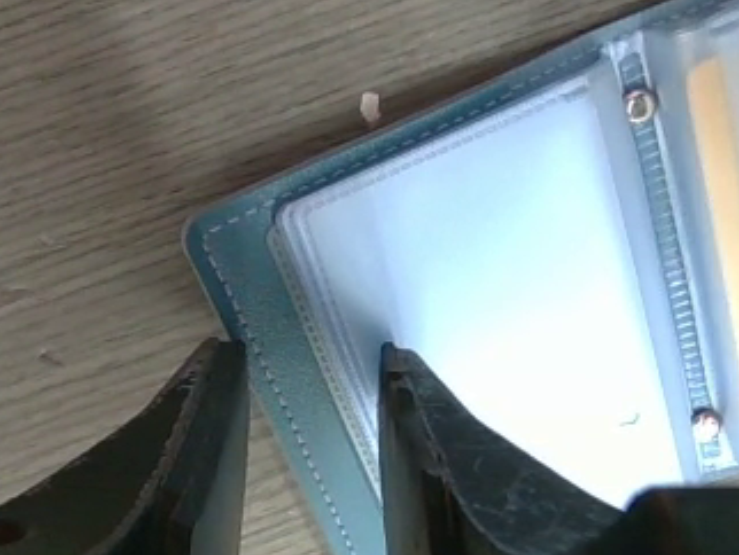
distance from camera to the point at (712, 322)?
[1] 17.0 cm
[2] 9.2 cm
1
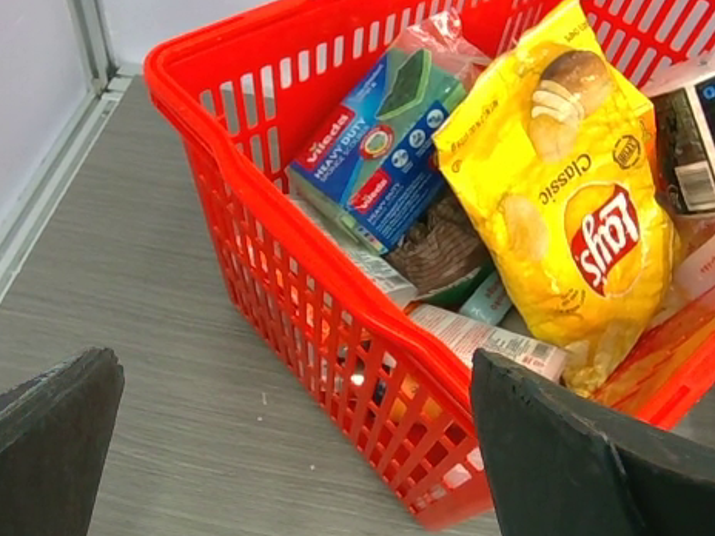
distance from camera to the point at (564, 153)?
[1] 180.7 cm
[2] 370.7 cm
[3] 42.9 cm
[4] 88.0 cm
3
